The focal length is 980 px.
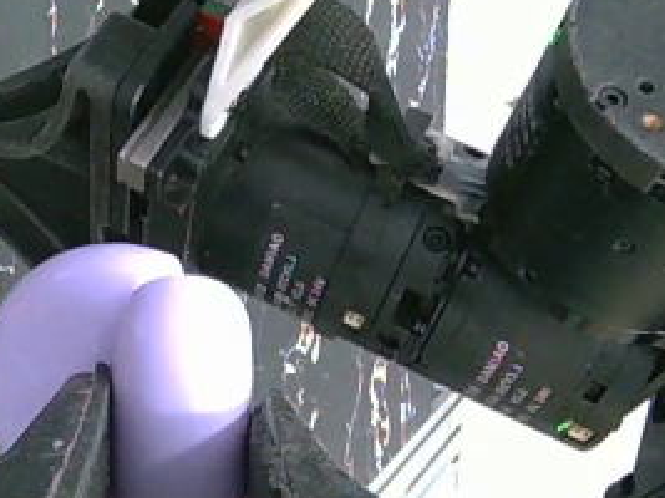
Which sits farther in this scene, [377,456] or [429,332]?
[377,456]

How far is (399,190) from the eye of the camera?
22.5 cm

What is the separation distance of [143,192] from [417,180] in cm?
6.4

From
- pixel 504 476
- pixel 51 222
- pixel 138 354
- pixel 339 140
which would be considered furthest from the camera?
pixel 504 476

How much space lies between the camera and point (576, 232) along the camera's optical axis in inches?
7.27

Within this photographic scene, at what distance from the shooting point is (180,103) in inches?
8.23

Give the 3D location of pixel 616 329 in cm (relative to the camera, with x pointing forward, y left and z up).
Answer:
(20.7, -5.7, -1.7)

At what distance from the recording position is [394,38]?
0.64 m

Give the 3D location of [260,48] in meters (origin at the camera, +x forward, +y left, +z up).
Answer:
(0.194, 0.015, 0.039)

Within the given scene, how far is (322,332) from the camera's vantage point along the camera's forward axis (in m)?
0.24

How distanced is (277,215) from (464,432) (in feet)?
2.26

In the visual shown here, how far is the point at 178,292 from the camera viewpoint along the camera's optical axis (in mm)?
137

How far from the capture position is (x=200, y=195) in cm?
21.4

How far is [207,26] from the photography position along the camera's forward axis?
216 mm

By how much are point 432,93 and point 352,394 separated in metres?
0.23

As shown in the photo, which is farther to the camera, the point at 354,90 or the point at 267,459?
the point at 354,90

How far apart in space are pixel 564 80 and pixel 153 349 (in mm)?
84

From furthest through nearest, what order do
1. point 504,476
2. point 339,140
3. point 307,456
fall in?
point 504,476 → point 339,140 → point 307,456

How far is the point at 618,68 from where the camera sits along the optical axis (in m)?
0.17

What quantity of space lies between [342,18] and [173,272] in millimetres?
102

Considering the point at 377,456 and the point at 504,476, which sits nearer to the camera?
the point at 377,456

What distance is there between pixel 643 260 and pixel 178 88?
0.10m

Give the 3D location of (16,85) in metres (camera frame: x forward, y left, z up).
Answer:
(0.276, 0.092, 0.048)
